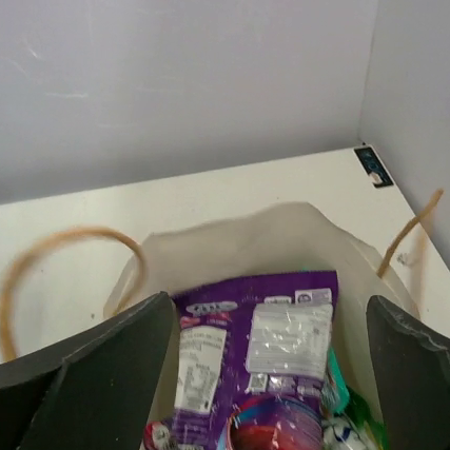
Q: Which side would I find the dark blue-purple chip bag seen at (241,436) on relative to my fingers, left or right?
A: Left
